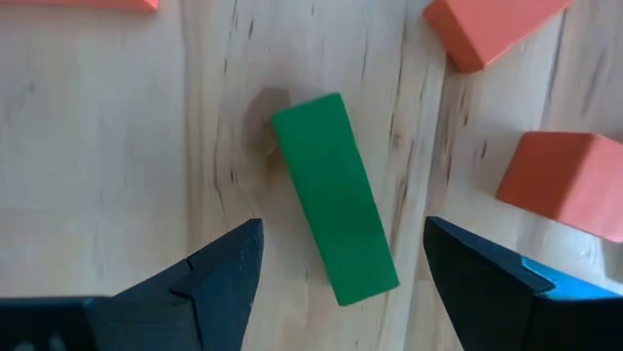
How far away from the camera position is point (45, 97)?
0.366 ft

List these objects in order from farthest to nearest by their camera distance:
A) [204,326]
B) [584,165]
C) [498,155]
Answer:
[498,155] > [584,165] > [204,326]

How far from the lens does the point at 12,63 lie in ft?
0.357

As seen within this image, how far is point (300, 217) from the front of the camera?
0.421ft

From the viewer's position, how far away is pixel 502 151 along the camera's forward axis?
5.21 inches

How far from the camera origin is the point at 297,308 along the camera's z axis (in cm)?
13.5

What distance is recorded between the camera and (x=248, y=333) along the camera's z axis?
5.30 inches

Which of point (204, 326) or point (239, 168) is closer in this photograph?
point (204, 326)

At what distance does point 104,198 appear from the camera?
4.70 inches

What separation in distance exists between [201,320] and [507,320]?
6.4 centimetres

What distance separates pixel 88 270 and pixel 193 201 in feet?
0.164

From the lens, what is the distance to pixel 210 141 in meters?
0.120

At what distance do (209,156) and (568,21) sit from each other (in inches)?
5.96

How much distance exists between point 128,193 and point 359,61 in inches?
3.99

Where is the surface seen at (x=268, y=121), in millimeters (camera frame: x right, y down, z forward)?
(-19, -21, 121)

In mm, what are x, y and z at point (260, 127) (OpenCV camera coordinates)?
(-22, -18, 121)

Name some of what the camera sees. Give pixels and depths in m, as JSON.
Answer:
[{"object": "green block", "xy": [334, 224], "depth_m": 0.116}]

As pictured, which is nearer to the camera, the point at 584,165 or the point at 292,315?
the point at 584,165
